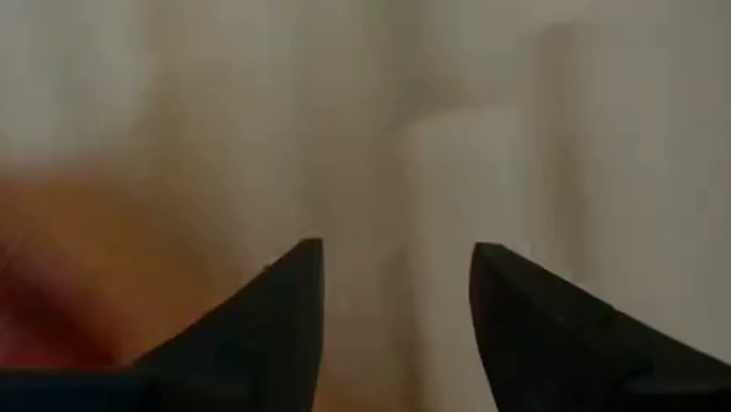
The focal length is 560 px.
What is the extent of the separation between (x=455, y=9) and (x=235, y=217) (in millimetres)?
104

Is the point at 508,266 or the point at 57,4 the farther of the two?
the point at 57,4

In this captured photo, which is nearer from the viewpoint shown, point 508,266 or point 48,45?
point 508,266

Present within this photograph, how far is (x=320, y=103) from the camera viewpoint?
0.189 m

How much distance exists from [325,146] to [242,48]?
0.044 metres

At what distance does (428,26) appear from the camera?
0.182 meters

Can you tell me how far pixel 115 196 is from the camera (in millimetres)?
200

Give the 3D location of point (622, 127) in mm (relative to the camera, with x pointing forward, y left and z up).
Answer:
(182, -84, 26)

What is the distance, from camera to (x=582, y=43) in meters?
0.179

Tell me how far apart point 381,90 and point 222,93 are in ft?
0.183

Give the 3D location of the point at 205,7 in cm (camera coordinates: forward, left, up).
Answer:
(18.8, 5.6, 6.9)

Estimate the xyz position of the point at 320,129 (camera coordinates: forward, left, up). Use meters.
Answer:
(0.191, 0.016, 0.027)

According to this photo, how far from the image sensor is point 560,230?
0.621 feet

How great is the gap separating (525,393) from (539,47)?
0.430 ft

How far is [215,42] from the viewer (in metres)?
0.189

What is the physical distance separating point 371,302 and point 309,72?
8.3 centimetres

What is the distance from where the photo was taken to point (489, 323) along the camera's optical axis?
0.308 feet

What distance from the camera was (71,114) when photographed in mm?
197

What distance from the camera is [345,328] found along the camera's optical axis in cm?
20.1

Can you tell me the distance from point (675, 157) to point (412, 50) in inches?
3.67
